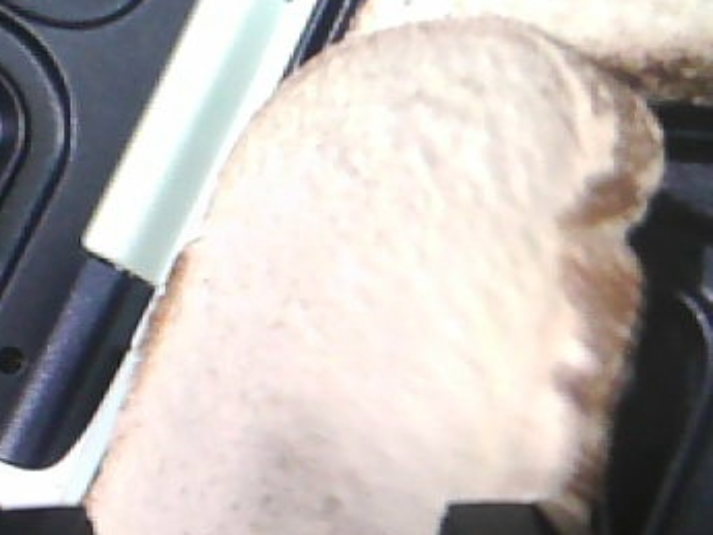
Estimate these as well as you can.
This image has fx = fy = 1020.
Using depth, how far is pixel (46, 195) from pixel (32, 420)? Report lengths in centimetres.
5.3
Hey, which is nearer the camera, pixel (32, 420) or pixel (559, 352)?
pixel (559, 352)
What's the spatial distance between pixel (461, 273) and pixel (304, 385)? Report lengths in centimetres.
3.5
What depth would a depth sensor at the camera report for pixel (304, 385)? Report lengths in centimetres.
17.6
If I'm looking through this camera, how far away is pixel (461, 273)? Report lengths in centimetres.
16.3
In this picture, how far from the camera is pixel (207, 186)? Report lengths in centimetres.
24.4
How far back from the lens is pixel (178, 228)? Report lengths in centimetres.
24.4
